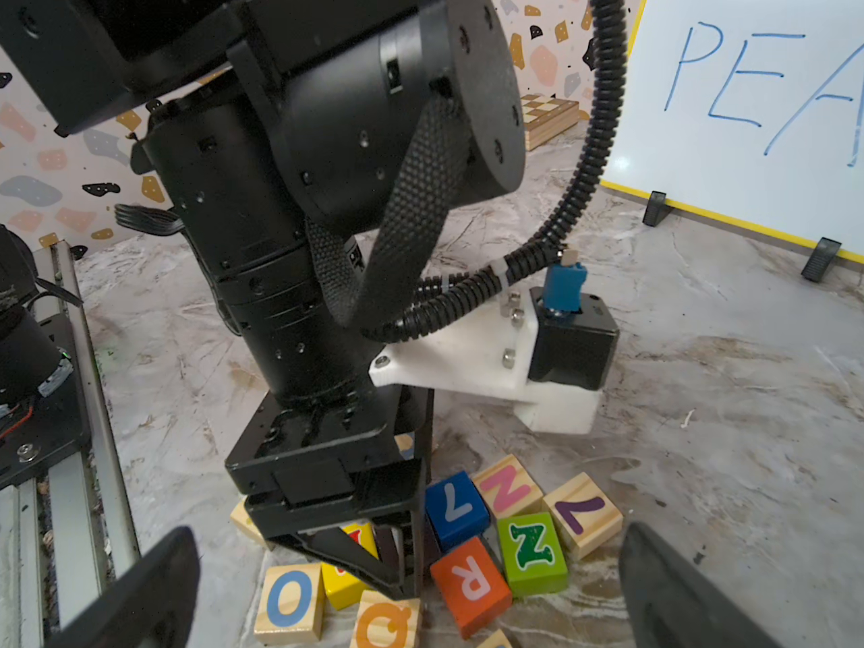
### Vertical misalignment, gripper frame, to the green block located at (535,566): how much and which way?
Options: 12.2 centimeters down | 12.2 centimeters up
12.2 centimeters down

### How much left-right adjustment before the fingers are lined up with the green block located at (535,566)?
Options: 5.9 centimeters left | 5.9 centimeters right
5.9 centimeters right

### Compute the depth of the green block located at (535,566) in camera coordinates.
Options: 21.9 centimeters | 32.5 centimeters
21.9 centimeters

